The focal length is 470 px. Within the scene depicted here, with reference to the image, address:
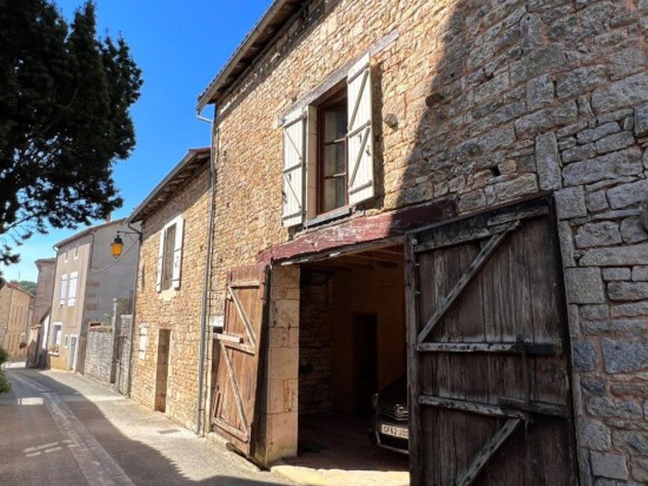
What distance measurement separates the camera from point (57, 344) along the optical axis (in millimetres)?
24932

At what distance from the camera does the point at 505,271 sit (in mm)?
3228

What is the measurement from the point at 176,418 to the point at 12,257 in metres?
6.36

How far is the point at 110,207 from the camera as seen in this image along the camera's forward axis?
4423 millimetres

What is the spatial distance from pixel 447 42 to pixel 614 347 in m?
2.68

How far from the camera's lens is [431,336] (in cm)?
370

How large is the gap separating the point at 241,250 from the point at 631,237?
5.42 metres

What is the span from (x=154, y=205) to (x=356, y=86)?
908 cm

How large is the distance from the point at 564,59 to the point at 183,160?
7946mm

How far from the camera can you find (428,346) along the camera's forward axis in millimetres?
3689

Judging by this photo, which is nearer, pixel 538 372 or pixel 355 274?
pixel 538 372

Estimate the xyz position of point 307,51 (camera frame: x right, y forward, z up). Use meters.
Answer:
(-0.21, 6.02, 2.48)

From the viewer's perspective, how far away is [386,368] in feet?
27.6

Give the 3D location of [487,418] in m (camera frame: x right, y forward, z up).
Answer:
(1.09, 3.25, -1.17)

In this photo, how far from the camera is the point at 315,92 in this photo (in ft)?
18.6

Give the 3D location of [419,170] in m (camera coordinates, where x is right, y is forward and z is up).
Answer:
(0.83, 4.10, 0.64)

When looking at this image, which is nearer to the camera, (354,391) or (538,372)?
(538,372)

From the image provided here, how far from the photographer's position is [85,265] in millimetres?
21994

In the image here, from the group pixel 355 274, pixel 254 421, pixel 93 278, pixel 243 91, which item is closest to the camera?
pixel 254 421

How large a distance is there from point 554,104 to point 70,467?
6.86m

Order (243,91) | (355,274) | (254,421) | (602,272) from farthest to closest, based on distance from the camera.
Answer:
(355,274)
(243,91)
(254,421)
(602,272)

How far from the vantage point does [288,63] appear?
6.47 m

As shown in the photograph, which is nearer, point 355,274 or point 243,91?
point 243,91
